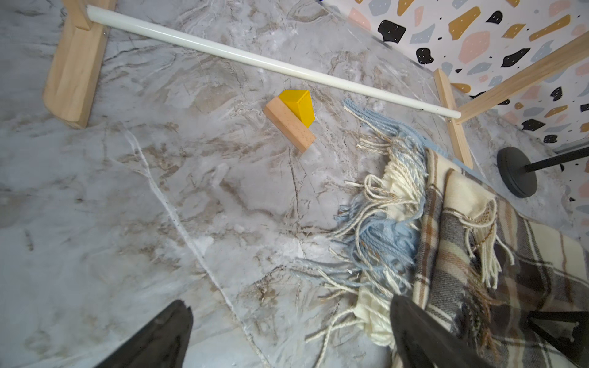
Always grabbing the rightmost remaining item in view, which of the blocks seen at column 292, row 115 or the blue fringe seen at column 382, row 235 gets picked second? the blocks
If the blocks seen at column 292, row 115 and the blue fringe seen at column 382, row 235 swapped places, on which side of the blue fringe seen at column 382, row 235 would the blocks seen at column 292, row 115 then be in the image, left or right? right
